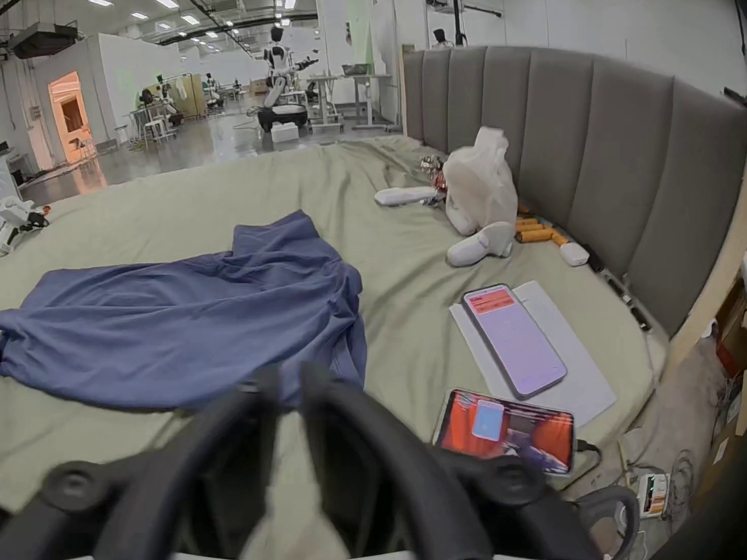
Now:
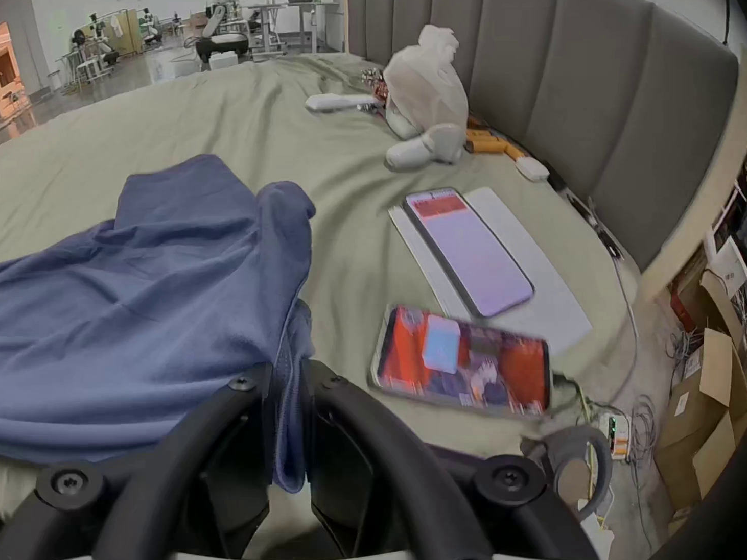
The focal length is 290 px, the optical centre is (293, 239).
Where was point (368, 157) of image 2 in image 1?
[432, 256]
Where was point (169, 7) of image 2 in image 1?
[230, 73]
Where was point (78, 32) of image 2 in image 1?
[146, 92]
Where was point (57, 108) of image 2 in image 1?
[122, 163]
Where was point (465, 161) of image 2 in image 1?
[515, 252]
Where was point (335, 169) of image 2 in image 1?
[404, 267]
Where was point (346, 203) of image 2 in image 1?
[414, 302]
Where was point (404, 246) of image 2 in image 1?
[462, 338]
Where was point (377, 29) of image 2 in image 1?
[433, 114]
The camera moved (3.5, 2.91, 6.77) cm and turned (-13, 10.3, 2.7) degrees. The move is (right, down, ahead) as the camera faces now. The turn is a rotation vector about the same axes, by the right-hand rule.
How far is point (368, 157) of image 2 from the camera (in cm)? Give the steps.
In image 1: (432, 256)
Lens distortion: too large to triangulate
Depth ≈ 38.2 cm
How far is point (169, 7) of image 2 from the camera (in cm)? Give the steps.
In image 1: (230, 73)
Lens distortion: too large to triangulate
Depth ≈ 487.6 cm
